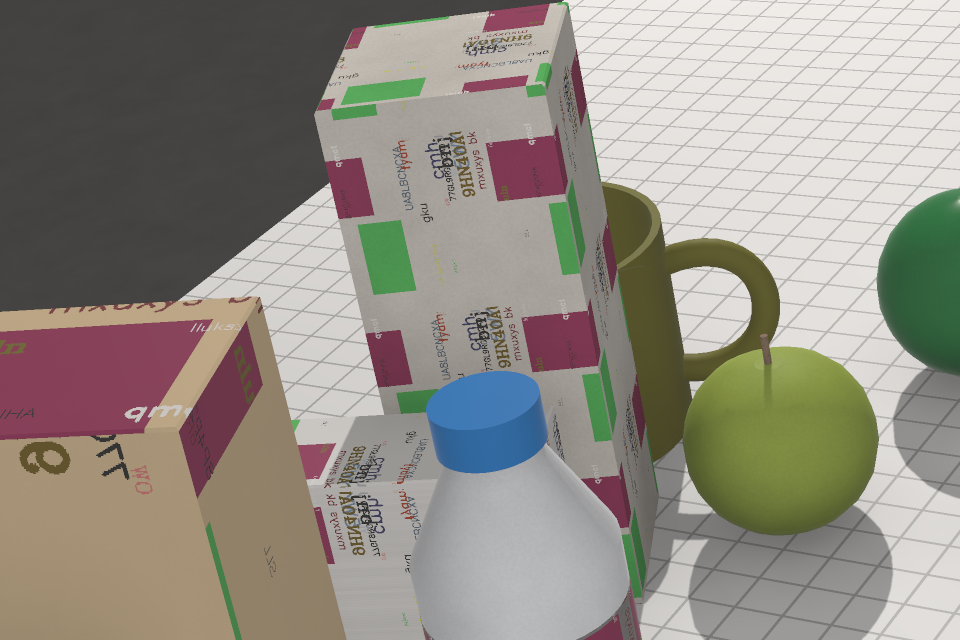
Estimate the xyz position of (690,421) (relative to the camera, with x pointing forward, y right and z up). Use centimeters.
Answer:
(90.1, 6.9, -3.3)

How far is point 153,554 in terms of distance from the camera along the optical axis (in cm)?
62.3

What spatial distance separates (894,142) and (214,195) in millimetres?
2043

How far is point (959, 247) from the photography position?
3.088 feet

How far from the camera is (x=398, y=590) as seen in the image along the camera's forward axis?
2.747 ft

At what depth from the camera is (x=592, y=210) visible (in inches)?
34.28

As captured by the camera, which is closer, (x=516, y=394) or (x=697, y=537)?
(x=516, y=394)

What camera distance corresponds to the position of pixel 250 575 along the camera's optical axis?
640mm

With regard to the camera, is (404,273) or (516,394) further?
(404,273)

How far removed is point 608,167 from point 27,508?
601 millimetres

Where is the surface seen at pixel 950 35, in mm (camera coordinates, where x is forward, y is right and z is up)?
(1251, 213, 129)

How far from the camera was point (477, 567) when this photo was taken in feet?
2.344

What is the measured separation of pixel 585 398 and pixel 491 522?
0.150 meters

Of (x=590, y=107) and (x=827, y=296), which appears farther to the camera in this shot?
(x=590, y=107)

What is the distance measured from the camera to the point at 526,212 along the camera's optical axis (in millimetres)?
829

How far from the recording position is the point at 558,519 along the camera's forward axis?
0.716m

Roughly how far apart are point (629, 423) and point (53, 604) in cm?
30.4

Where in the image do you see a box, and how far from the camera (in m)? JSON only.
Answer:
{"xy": [489, 233], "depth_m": 0.834}
